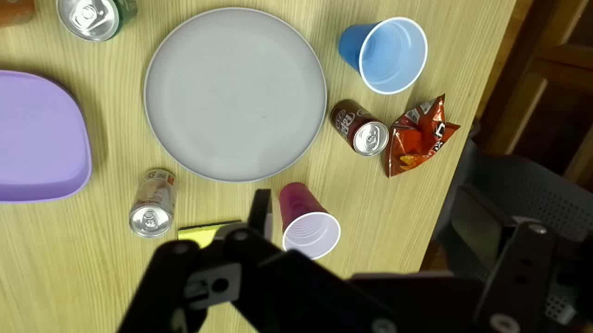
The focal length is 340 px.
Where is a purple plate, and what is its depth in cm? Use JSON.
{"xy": [39, 137], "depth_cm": 46.9}
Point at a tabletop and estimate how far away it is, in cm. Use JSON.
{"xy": [70, 259], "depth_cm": 57.6}
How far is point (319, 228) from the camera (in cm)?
55.8
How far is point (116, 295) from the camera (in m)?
0.634
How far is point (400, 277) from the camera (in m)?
0.099
